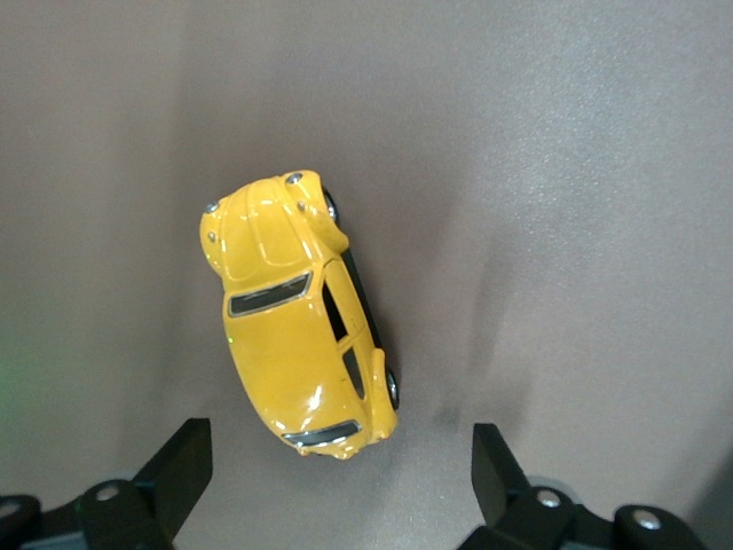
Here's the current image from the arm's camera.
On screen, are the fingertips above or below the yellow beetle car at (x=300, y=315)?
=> below
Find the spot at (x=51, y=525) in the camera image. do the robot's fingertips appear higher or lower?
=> higher
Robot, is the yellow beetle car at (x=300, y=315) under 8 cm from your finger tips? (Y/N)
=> Y
